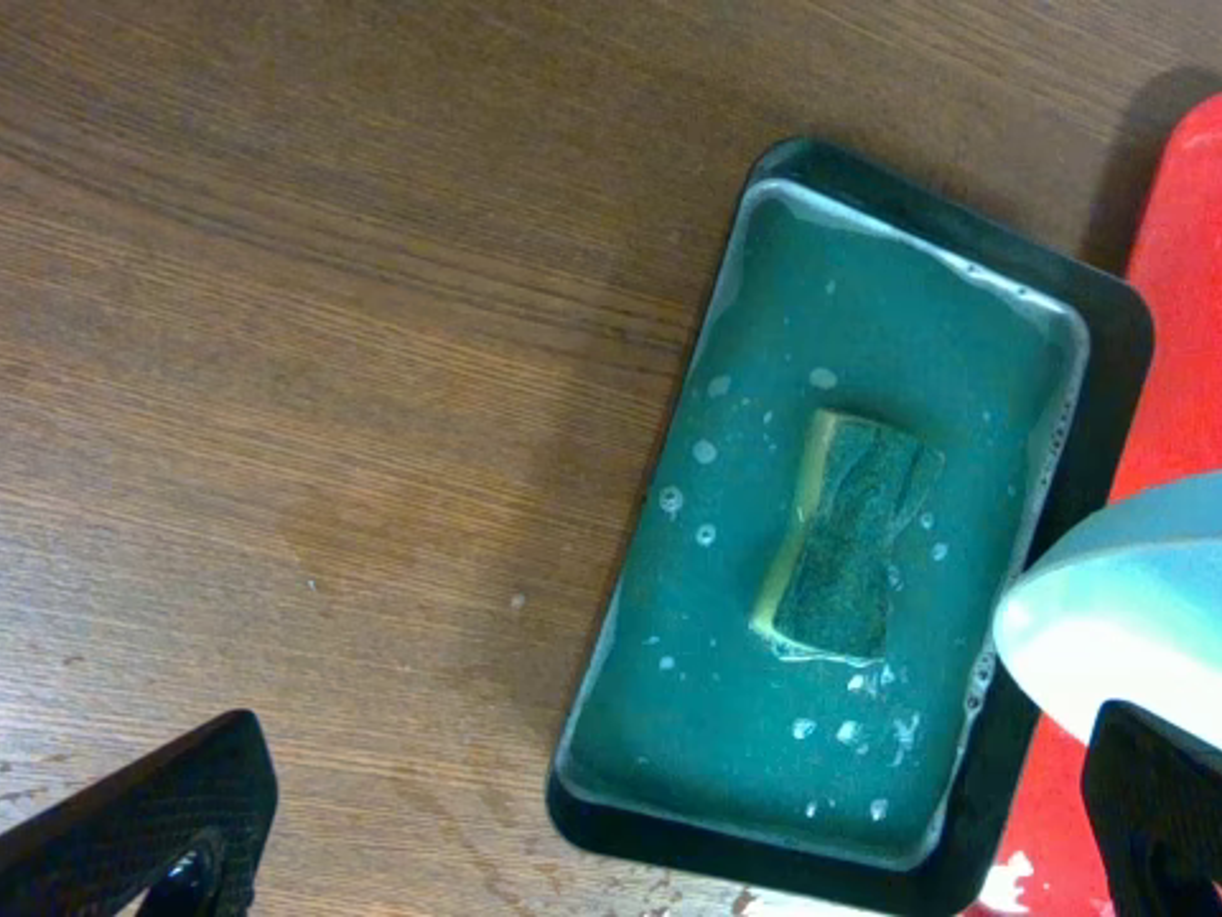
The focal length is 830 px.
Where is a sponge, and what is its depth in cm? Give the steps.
Location: (871, 469)
Edges: (812, 655), (883, 424)
Size in the image = sqrt((883 - 812)**2 + (655 - 424)**2) = 242 px
Actual size ~ 9.8 cm
Distance = focal length * actual size / size in the image = 830 * 9.8 / 242 = 33.6 cm
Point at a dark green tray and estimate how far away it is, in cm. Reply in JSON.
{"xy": [973, 798], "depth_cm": 35.3}
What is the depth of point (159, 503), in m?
0.290
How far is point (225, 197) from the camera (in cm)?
29.2
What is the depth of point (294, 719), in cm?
30.4
